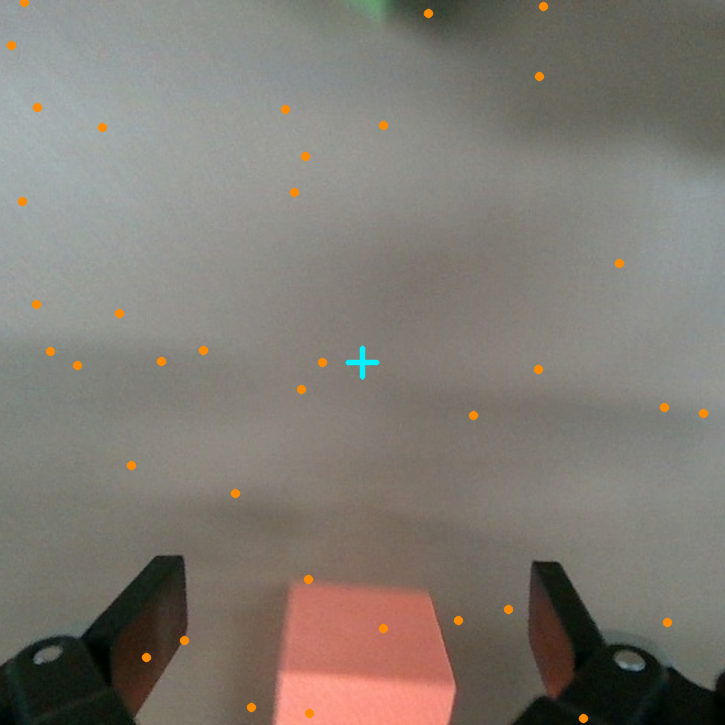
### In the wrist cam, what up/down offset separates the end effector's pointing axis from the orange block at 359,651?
37 mm down

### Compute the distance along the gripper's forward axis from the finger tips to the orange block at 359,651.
roughly 31 mm

